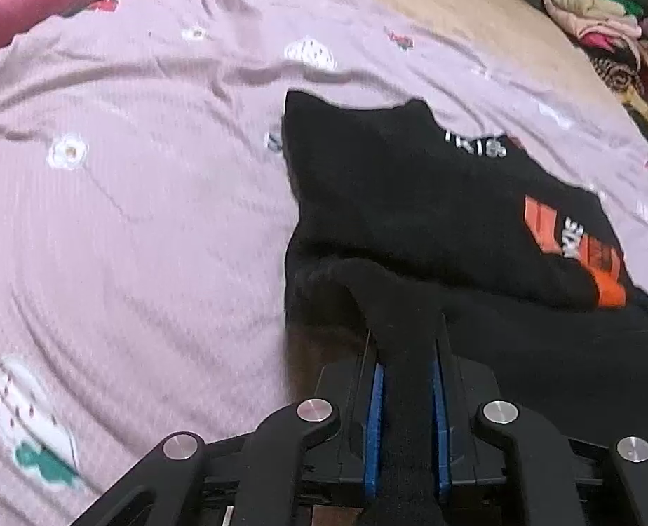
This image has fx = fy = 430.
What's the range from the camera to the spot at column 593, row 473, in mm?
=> Approx. 59 millimeters
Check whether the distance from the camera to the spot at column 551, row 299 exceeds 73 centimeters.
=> No
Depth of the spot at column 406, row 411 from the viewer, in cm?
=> Approx. 9 centimeters
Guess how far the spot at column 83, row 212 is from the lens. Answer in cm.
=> Approx. 25 centimeters
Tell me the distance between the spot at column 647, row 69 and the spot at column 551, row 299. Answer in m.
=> Approx. 1.81 meters
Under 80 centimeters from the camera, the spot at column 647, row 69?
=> No
